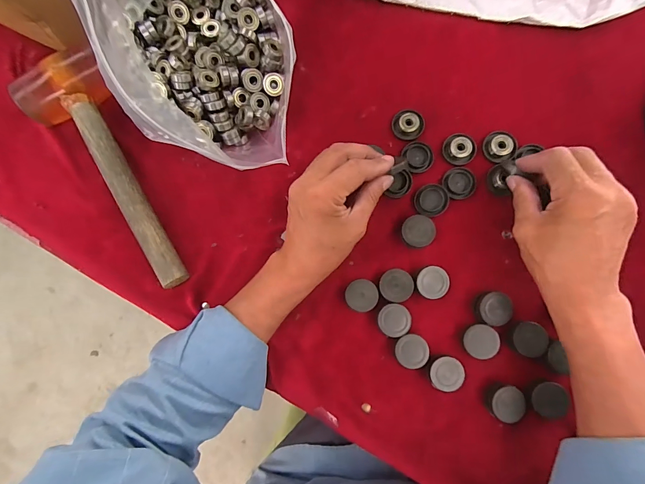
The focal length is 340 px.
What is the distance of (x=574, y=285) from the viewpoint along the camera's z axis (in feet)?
0.874

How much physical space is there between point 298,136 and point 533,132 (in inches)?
9.78

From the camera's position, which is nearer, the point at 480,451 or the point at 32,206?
the point at 480,451

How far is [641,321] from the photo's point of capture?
34.4 cm

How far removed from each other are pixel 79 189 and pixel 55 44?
0.165 metres

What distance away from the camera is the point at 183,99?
1.177ft

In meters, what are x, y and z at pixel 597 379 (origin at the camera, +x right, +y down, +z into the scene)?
(0.205, 0.103, 0.257)

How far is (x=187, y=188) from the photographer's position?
0.388 meters

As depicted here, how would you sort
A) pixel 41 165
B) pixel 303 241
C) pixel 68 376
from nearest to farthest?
pixel 303 241 → pixel 41 165 → pixel 68 376

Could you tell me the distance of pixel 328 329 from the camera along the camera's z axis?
35.8cm

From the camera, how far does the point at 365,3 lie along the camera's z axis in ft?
1.326

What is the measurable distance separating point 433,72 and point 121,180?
0.355m

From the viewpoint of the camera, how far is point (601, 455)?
0.252 metres

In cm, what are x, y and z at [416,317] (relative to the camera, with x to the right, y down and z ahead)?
(9.4, 7.7, 34.7)

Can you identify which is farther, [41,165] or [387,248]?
[41,165]

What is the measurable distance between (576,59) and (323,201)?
328mm

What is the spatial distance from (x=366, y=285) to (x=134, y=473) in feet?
0.800

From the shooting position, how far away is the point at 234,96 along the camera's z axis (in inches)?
14.32

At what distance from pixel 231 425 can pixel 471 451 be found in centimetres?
87.0

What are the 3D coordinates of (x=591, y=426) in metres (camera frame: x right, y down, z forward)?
(0.206, 0.142, 0.262)

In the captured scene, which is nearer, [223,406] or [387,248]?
[223,406]

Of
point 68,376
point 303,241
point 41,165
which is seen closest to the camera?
point 303,241

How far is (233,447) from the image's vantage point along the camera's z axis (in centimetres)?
101.7
